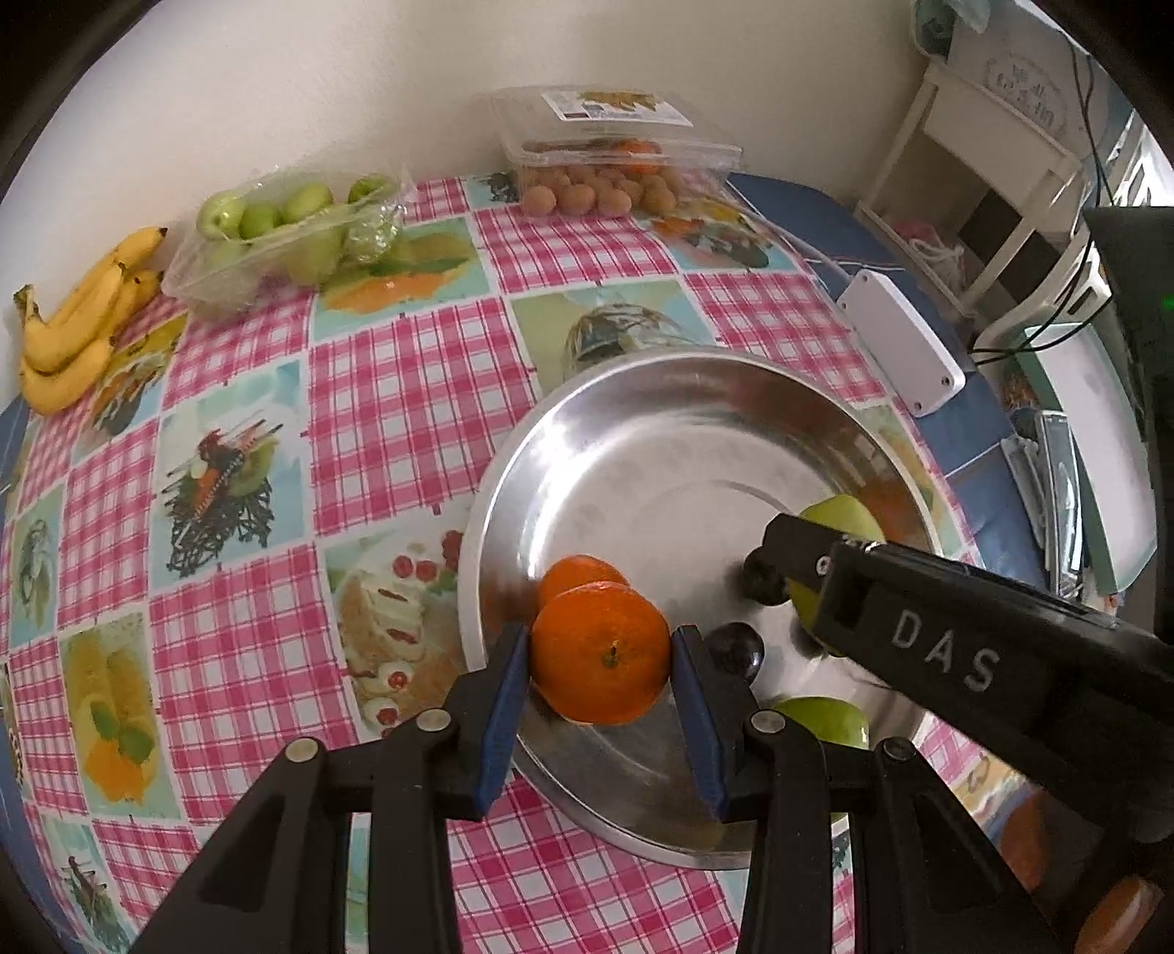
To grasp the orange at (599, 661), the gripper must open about 4cm.
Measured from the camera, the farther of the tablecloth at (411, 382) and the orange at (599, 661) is the tablecloth.
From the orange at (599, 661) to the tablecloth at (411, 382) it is 18cm.
